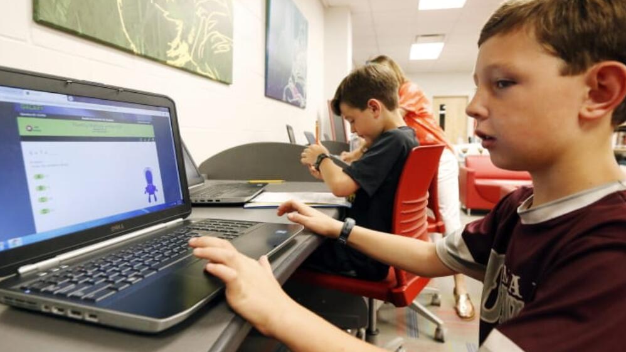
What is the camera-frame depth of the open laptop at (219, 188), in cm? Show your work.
Edge pixels: (181, 144), (265, 186)
Physical span across the line of sight ≈ 30.7 cm
Apparent span = sqrt((265 - 181)^2 + (186 - 144)^2) = 94 px
Focal length ≈ 370 px
Distance from the camera = focal length * physical span / apparent span = 370 * 30.7 / 94 = 120.8 cm
